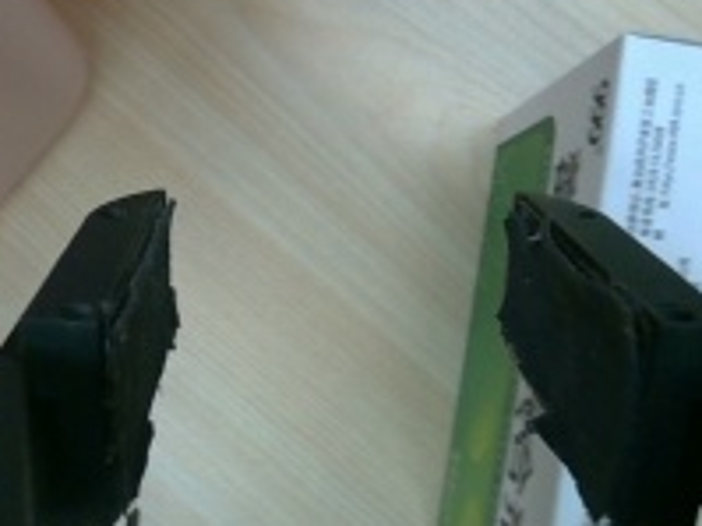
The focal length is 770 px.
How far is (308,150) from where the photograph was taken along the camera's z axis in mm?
248

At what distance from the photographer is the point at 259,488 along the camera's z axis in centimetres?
24.6

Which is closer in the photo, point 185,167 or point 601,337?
point 601,337

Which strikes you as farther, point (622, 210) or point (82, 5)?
point (82, 5)

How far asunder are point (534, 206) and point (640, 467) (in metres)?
0.03

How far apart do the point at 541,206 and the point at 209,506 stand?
0.18 meters

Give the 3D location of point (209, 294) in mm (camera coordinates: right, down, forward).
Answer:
(-46, 10, 245)

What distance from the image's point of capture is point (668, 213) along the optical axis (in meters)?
0.16

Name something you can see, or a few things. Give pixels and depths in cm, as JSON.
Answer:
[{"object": "small carton", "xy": [661, 153], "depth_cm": 16.1}]

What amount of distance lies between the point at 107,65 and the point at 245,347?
0.338ft

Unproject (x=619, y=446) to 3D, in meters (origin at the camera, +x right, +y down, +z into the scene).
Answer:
(0.026, 0.018, 0.079)

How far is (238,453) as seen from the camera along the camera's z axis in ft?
0.81

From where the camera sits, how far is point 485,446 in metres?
0.21

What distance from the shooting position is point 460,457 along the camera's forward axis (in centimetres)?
23.5

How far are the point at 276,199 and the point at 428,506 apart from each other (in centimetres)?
10.7

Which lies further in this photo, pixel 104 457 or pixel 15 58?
pixel 15 58

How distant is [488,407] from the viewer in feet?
0.70

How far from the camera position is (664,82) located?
16.1 cm
